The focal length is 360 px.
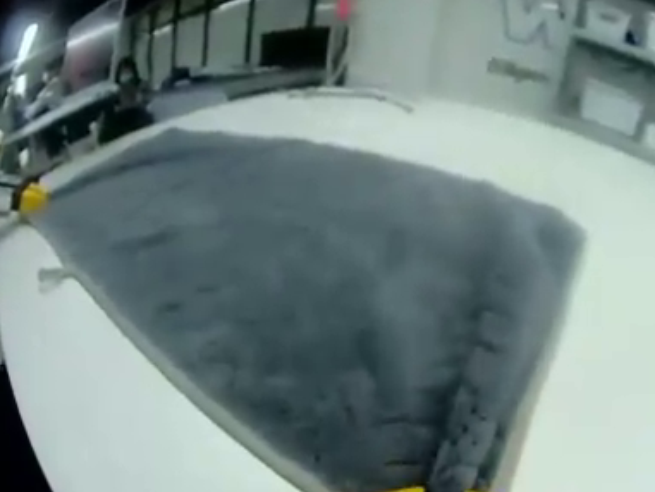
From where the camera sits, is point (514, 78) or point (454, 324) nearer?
point (454, 324)

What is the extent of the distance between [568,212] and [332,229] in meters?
0.245

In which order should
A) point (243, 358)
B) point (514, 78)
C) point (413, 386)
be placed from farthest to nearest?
point (514, 78)
point (243, 358)
point (413, 386)

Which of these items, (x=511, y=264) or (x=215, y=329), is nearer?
(x=215, y=329)

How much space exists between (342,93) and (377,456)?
3.522 feet

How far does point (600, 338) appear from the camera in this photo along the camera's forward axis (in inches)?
6.30

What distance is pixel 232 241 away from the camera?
9.94 inches

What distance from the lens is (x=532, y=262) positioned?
21.4 centimetres

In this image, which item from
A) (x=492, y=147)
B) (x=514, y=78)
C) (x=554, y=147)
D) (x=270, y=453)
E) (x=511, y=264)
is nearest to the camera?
(x=270, y=453)

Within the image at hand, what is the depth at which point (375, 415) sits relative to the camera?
12.8 centimetres

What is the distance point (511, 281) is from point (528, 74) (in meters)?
2.677

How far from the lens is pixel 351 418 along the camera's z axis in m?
0.128

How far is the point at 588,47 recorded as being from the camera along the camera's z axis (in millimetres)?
1797

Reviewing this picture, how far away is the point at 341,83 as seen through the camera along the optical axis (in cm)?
289.6

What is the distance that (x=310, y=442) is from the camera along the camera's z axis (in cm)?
12.1

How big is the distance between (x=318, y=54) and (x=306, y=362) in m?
3.297

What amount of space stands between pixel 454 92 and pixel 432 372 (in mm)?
2875

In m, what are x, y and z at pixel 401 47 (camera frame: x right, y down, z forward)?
(0.452, -1.586, 2.546)

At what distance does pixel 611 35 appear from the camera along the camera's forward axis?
1385 millimetres

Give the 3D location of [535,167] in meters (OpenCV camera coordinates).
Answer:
(0.282, -0.124, 0.451)

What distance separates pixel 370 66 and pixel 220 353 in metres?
3.010

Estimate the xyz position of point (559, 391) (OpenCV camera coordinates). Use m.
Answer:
(0.105, 0.065, 0.133)

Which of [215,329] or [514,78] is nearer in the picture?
[215,329]
